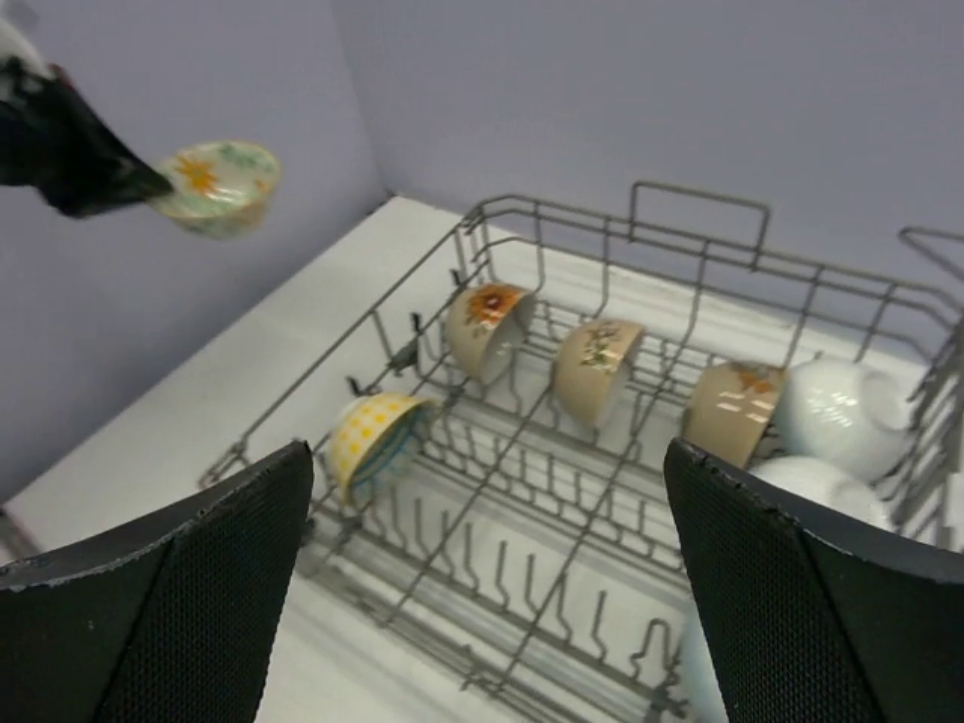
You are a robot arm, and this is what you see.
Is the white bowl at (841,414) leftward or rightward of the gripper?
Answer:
right
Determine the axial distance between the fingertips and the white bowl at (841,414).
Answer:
20.3 centimetres
